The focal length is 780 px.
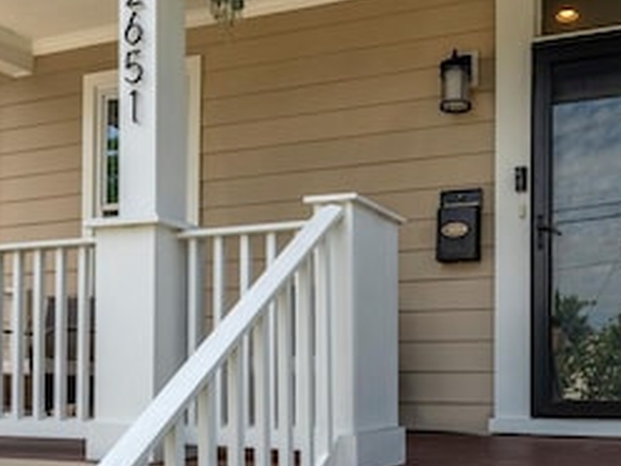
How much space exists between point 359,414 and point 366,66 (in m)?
2.66

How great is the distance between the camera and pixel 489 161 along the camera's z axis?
4.24m

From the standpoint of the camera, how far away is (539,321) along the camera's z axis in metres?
3.95

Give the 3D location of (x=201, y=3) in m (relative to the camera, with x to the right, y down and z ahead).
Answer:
(-0.63, -1.39, 5.23)

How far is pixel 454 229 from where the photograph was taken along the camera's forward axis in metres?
4.25

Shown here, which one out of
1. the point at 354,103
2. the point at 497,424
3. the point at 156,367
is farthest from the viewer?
the point at 354,103

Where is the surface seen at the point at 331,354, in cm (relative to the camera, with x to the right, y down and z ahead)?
(8, 40, 257)

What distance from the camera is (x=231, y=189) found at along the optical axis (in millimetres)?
5130

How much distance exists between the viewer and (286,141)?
494 centimetres

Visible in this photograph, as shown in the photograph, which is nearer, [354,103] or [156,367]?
[156,367]

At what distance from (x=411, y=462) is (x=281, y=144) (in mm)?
2571

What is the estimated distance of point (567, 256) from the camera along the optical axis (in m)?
3.97

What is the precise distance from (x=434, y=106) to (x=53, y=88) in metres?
2.84

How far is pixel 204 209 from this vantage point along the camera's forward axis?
522 centimetres

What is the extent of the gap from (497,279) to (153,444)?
2.75 m

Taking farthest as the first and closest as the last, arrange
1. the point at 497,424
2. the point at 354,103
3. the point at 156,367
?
the point at 354,103
the point at 497,424
the point at 156,367

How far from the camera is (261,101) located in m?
5.08

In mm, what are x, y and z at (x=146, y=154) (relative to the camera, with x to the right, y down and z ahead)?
(-590, -279, 3125)

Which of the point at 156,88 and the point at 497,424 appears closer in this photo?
the point at 156,88

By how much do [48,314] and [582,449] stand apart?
3.04 meters

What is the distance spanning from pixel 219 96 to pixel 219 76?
13 centimetres

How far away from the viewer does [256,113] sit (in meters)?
5.09
